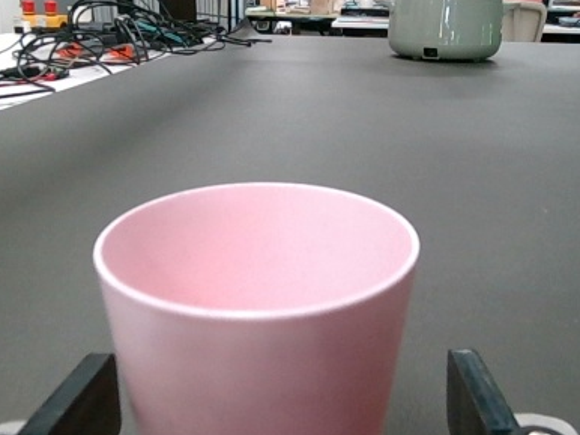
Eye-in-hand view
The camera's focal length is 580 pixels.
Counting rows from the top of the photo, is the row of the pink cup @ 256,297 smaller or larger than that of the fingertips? smaller
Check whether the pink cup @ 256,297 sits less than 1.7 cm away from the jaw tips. nope
